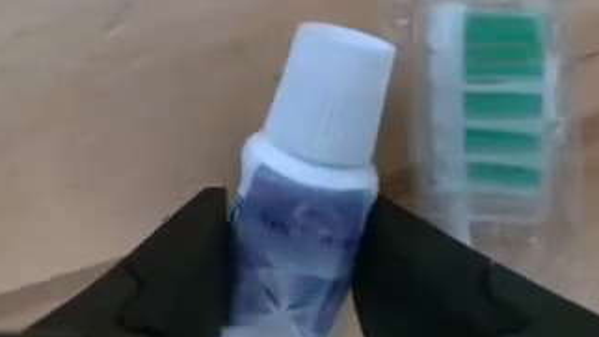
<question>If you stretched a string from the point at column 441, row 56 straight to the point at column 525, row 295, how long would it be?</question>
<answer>1.8 inches</answer>
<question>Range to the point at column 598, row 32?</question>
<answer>4.1 inches</answer>
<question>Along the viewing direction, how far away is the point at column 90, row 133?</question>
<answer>4.4 inches</answer>
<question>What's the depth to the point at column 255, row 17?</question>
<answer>4.1 inches</answer>
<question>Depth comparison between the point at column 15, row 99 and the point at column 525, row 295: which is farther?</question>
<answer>the point at column 15, row 99</answer>
